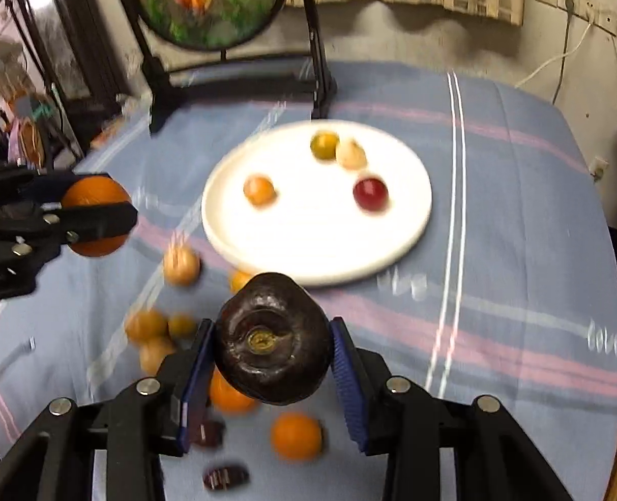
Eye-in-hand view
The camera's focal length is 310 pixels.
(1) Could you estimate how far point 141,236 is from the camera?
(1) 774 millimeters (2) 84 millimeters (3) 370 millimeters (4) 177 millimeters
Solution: 3
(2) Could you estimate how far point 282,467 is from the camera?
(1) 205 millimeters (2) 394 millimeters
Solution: 1
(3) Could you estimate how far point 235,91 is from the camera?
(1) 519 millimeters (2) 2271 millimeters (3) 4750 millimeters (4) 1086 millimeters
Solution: 1
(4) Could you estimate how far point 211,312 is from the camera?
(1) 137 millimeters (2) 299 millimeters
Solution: 2
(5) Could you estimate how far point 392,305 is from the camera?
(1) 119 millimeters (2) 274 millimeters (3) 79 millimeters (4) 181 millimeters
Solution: 2
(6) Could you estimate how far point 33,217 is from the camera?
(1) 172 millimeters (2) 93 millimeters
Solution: 2
